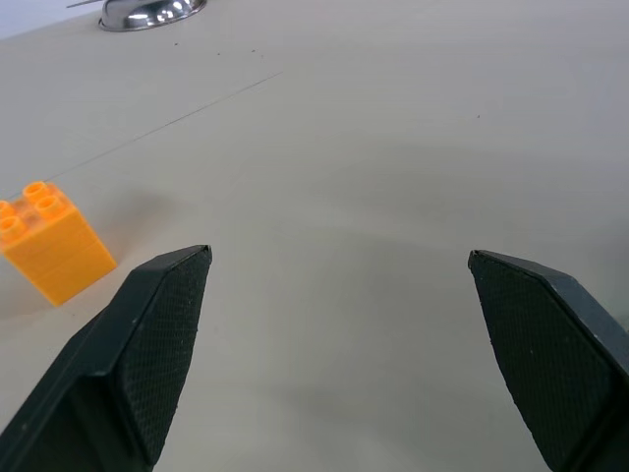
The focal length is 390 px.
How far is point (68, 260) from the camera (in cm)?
17.5
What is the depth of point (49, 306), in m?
0.188
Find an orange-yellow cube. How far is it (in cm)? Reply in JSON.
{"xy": [52, 242], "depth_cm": 16.7}
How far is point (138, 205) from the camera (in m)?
0.232
